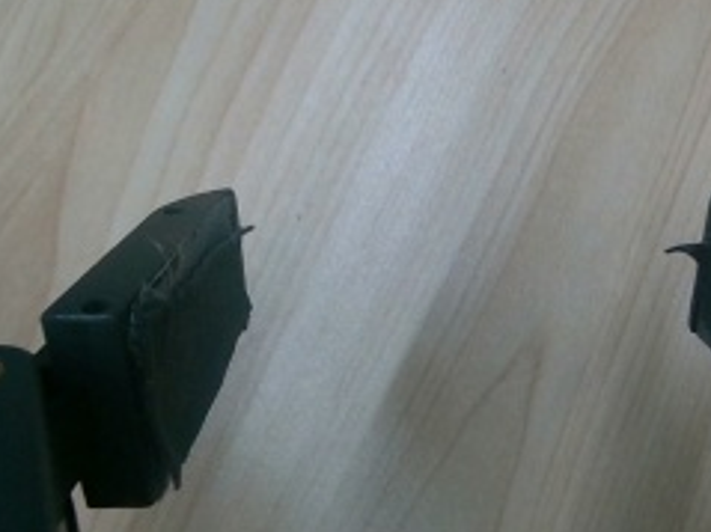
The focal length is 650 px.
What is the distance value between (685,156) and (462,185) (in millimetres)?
45

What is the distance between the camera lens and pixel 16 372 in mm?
73

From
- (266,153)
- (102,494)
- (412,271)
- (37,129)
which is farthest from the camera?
(37,129)

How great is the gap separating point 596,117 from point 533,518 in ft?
0.264

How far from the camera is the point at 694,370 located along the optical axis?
11.1 cm

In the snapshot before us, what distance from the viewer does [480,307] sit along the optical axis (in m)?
0.127

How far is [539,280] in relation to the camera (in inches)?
4.92

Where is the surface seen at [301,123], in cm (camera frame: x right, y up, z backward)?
(-1.2, 3.4, -15.5)

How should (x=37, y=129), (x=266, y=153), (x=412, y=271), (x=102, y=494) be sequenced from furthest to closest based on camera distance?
(x=37, y=129) > (x=266, y=153) > (x=412, y=271) > (x=102, y=494)

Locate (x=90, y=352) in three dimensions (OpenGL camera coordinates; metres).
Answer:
(-0.029, -0.009, -0.074)

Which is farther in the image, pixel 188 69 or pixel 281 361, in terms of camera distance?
pixel 188 69

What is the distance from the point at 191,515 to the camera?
136mm

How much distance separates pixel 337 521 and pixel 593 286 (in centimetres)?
6.6

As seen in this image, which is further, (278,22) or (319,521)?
(278,22)

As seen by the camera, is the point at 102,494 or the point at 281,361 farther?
the point at 281,361

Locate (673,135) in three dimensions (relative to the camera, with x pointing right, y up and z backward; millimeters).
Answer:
(65, 27, -124)

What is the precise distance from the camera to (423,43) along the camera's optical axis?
150 millimetres

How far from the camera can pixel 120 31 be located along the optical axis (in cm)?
18.5

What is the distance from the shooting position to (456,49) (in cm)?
14.7

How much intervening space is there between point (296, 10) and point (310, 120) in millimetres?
34

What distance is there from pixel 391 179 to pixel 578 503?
2.96 inches

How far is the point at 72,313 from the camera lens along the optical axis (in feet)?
0.242

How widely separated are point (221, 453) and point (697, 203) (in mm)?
108
